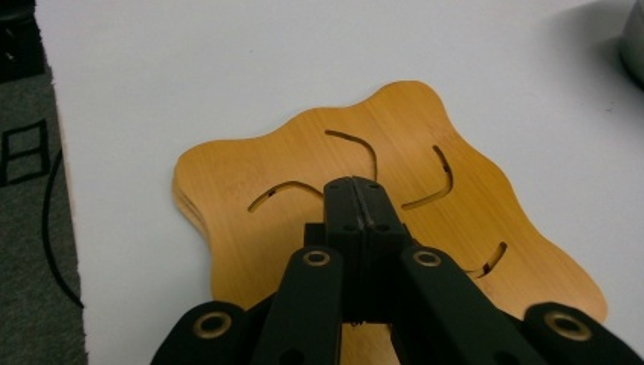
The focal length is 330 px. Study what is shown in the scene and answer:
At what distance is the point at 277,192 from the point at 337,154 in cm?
3.4

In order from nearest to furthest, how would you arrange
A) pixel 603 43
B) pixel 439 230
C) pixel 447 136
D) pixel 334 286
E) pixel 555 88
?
pixel 334 286 < pixel 439 230 < pixel 447 136 < pixel 555 88 < pixel 603 43

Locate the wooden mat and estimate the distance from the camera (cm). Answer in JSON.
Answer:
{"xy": [395, 143], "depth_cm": 16.1}

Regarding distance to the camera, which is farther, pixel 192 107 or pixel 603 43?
pixel 603 43

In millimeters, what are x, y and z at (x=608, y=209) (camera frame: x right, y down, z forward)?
(142, 13, 162)

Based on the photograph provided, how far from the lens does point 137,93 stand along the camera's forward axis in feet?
0.600

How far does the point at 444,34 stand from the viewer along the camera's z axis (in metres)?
0.224

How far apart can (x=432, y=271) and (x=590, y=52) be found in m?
0.247

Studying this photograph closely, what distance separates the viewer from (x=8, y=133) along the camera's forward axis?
3.270ft

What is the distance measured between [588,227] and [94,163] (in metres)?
0.240

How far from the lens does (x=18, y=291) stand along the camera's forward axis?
0.775 meters

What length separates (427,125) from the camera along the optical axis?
0.168 meters

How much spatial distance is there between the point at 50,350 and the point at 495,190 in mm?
949

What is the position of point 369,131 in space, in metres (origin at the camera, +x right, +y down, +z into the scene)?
(0.024, -0.025, 0.164)

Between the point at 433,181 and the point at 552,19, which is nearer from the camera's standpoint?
the point at 433,181

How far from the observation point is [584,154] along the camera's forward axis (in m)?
0.179

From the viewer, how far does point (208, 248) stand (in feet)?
0.459

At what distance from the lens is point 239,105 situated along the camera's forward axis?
0.182 m
